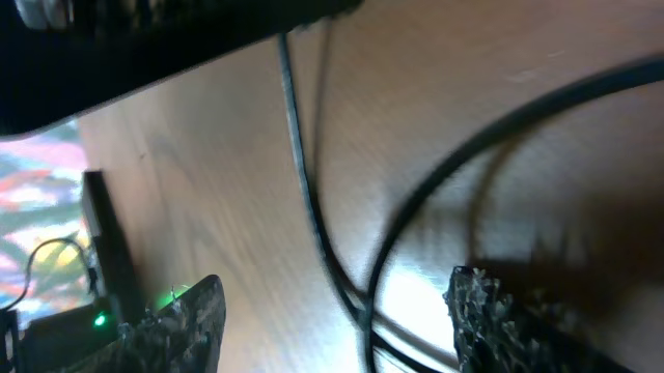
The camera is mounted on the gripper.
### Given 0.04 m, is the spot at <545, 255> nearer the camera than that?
No.

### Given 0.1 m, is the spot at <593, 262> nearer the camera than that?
Yes.

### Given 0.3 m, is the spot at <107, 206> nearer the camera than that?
No.

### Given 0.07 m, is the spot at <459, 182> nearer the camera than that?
No.

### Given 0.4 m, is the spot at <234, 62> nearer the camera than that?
Yes.

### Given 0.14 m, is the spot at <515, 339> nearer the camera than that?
Yes.

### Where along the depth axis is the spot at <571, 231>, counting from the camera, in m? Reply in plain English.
The spot at <571, 231> has a depth from the camera of 0.077 m.

